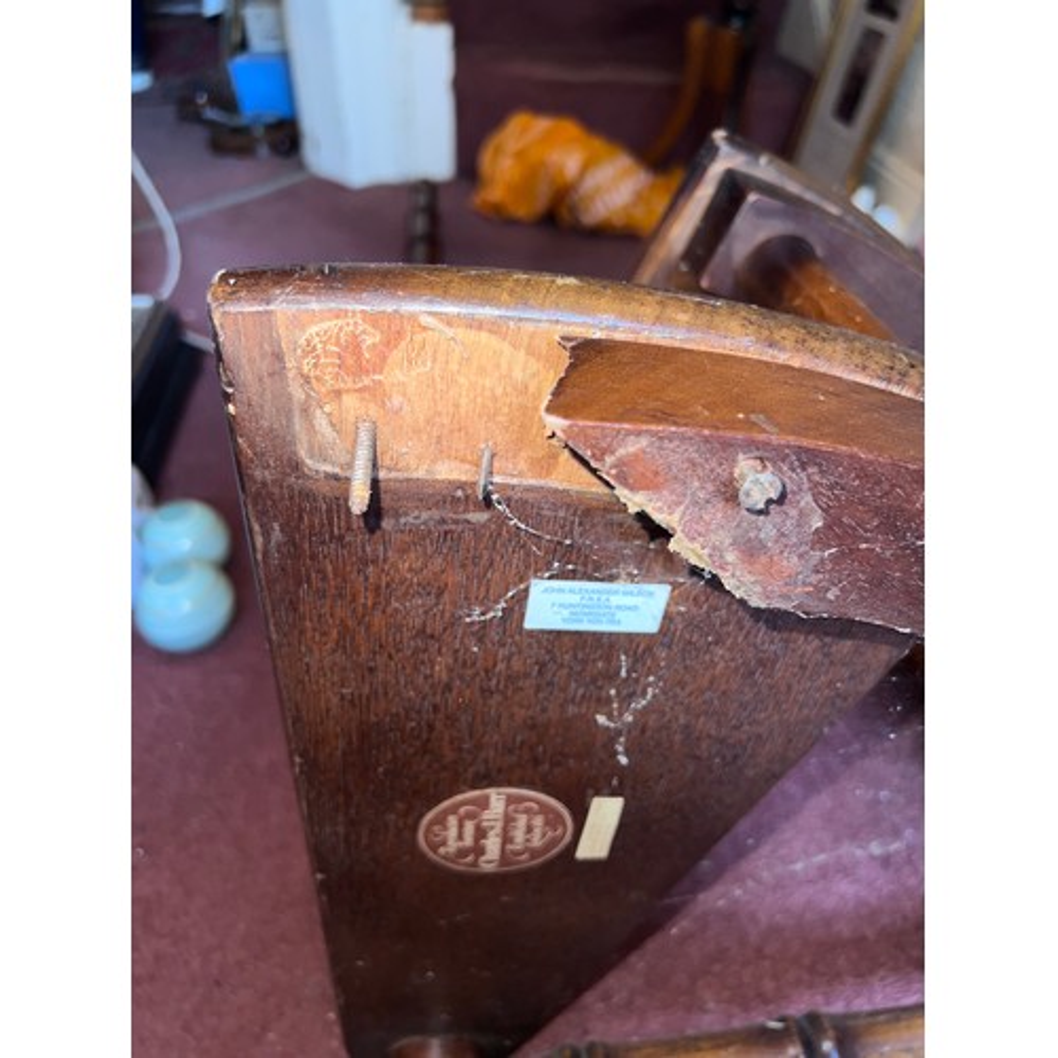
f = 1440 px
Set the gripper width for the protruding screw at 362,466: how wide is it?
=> about 5 mm
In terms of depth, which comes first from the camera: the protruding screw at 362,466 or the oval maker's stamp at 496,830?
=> the protruding screw
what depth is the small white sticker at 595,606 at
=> about 449 mm
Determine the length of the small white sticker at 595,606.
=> about 44 mm
